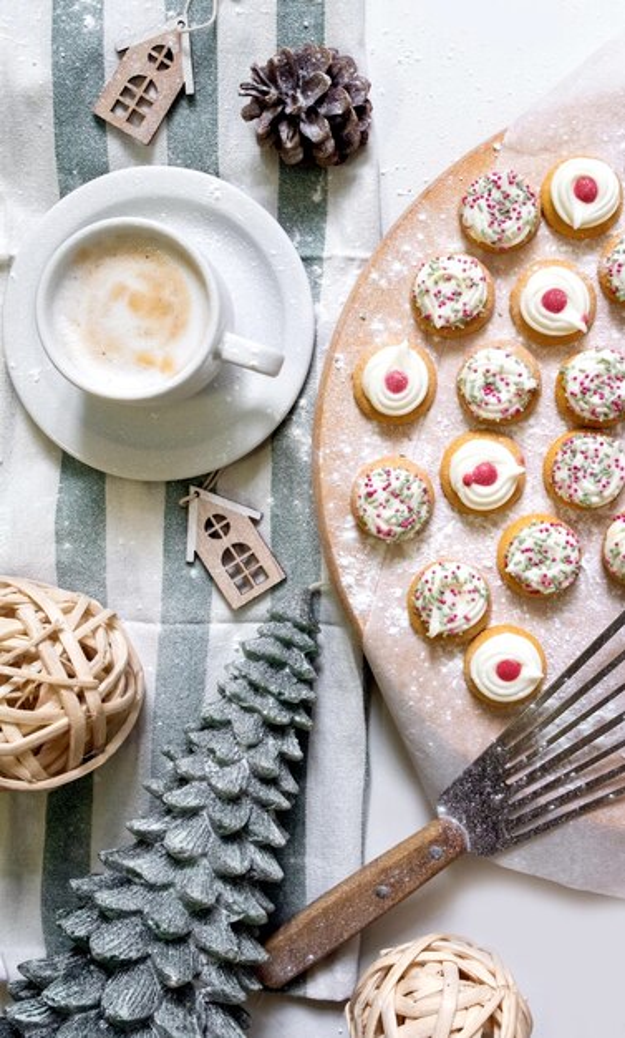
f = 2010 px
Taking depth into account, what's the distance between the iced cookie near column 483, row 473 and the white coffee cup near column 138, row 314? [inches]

6.8 inches

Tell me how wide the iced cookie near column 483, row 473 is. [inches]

1.5 inches

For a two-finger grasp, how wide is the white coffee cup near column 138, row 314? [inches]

3.2 inches

